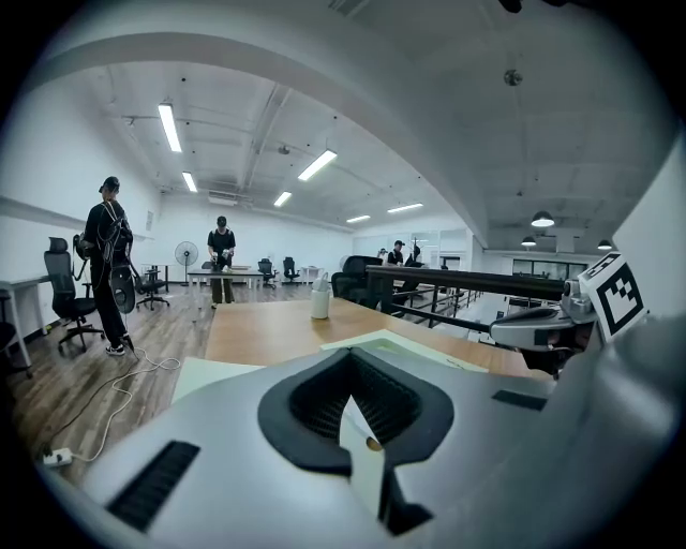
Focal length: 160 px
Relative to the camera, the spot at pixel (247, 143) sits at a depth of 2.36m.
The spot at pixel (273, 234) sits 5.14m from the camera.
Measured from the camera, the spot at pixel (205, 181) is 3.40m away.
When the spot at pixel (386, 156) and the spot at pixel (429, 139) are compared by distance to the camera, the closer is the spot at pixel (429, 139).
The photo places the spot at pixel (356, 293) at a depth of 1.28m.
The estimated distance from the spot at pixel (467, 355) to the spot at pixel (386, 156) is 3.93m.
